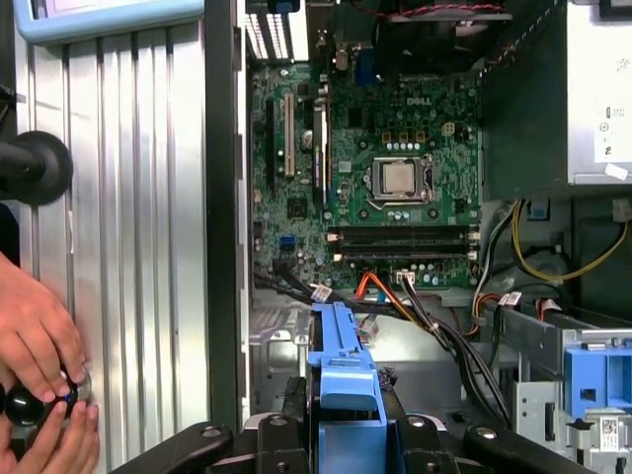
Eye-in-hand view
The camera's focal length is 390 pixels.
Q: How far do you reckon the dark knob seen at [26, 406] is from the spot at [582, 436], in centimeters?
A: My estimate is 50.3cm.
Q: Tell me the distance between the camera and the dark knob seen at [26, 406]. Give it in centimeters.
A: Close to 39.6cm.
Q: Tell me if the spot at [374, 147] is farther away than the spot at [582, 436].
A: yes
